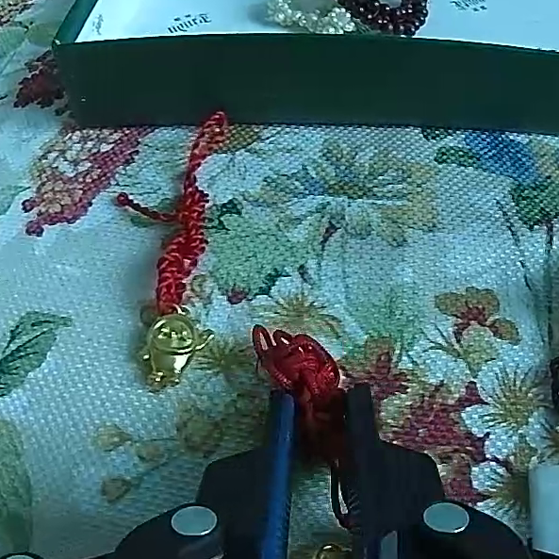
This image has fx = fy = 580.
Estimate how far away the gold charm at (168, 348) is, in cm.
14.7
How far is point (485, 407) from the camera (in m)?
0.135
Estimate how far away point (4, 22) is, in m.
0.238
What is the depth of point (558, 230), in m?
0.166
